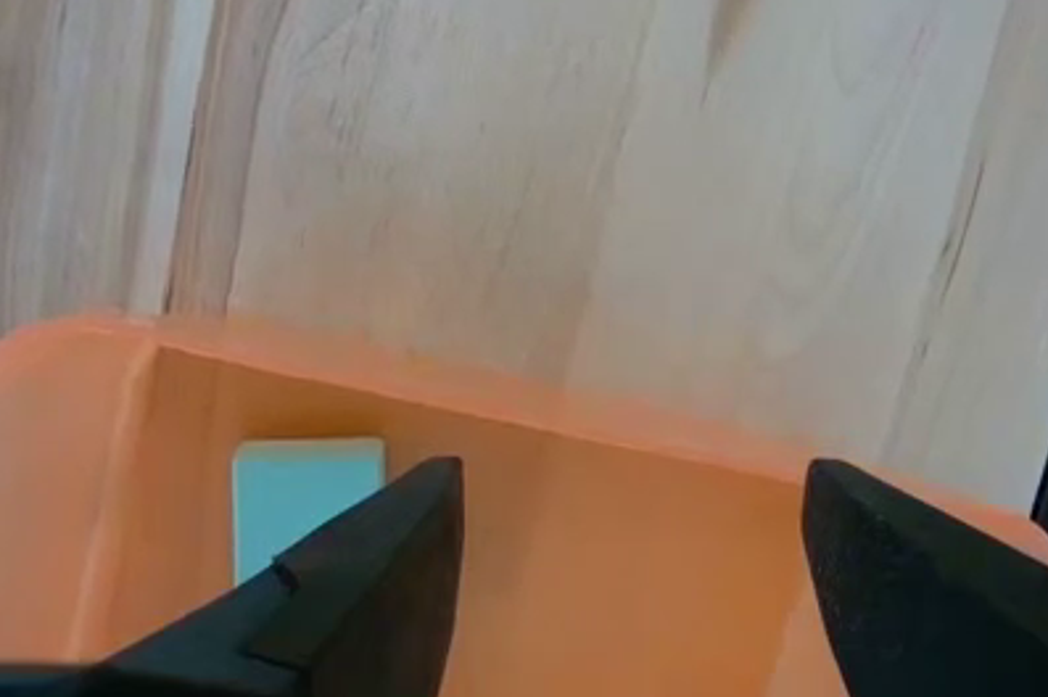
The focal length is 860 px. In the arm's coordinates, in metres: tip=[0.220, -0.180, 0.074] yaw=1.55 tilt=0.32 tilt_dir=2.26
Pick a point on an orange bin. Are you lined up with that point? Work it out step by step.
Orange bin: pixel (67, 479)
Spot straight below the gripper: (519, 380)
Gap right in the image: about -0.097 m
Gap up in the image: about -0.017 m
Image right, in the arm's axes = (cos(yaw), sin(yaw)) = (cos(1.55), sin(1.55)) = (0.021, 1.000)
Image up, in the arm's axes = (-sin(yaw), cos(yaw)) = (-1.000, 0.021)
Move = gap right * image right + gap up * image up = -0.097 * (0.021, 1.000) + (-0.017) * (-1.000, 0.021) = (0.015, -0.097) m
New position = tip + move = (0.220, -0.180) + (0.015, -0.097) = (0.235, -0.277) m
Length of the move = sqrt(0.015^2 + (-0.097)^2) = 0.098 m
Lined up (within 0.02 m)? 0.098 >= 0.02, so no
